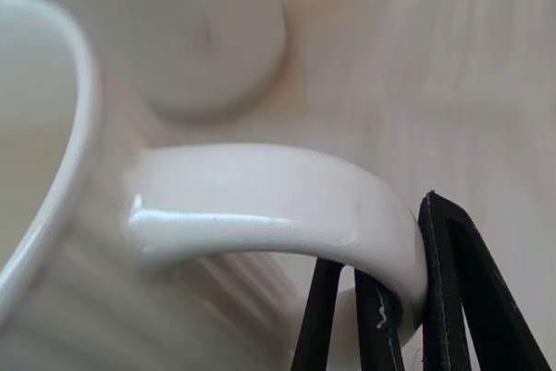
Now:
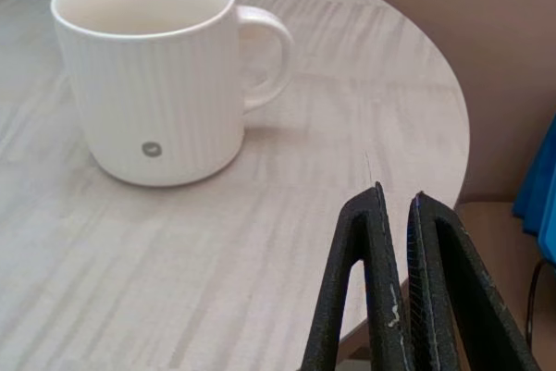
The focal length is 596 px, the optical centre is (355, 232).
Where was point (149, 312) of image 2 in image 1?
out of view
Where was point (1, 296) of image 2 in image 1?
out of view
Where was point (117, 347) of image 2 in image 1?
out of view
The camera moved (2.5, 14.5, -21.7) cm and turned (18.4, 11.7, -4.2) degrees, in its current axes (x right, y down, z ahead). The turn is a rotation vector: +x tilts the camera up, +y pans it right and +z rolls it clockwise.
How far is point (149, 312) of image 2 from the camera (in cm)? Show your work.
Match in image 1: out of view, so can't triangulate
Depth by eye ≈ 27.8 cm
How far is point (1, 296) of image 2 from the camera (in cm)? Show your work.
Match in image 1: out of view, so can't triangulate
Depth by eye ≈ 27.8 cm
